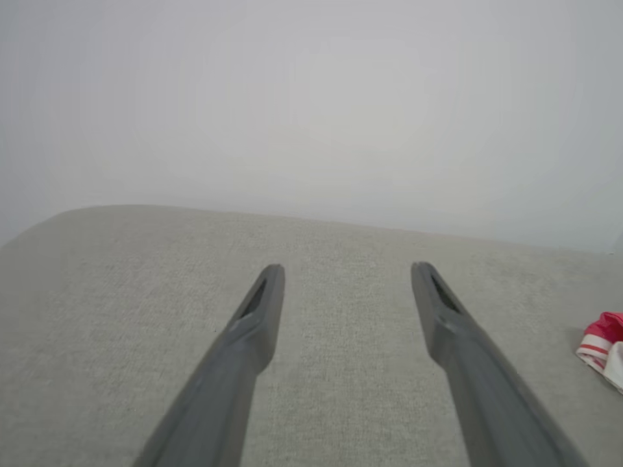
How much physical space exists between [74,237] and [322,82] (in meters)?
0.38

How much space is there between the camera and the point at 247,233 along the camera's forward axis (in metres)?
0.38

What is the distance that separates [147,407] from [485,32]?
23.18 inches

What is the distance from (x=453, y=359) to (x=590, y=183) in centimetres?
74.8

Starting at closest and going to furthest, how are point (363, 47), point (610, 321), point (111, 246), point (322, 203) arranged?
1. point (610, 321)
2. point (111, 246)
3. point (363, 47)
4. point (322, 203)

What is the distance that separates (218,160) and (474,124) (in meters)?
0.44

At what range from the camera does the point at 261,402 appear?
20.7 cm

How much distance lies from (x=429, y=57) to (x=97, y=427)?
550 millimetres

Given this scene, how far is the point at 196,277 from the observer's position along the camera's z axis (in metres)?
0.31

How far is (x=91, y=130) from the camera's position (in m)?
0.53

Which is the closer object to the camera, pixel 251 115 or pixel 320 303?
pixel 320 303

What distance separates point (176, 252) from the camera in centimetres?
34.2

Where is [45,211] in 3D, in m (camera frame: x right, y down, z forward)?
(-0.467, -0.039, 0.605)

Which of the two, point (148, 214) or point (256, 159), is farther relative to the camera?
point (256, 159)

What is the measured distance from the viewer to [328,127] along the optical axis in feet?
1.72

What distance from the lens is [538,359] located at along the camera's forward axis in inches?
9.01

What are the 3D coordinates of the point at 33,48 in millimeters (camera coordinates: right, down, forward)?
(-389, -258, 465)

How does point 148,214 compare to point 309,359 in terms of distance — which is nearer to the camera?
point 309,359

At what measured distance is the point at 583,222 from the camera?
2.053 ft

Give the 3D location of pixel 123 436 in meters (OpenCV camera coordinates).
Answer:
(-0.104, 0.113, 0.189)

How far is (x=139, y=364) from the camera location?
228 millimetres

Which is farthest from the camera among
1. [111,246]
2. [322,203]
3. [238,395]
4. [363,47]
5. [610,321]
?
[322,203]

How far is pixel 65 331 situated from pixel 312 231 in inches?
9.18
